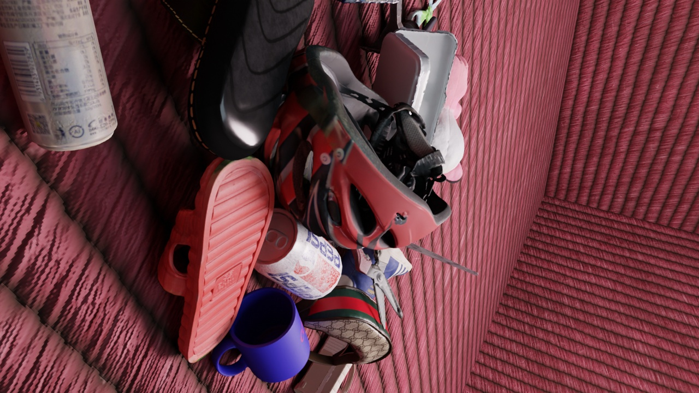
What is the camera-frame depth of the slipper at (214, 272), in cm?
47.9
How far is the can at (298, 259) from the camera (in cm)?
59.8
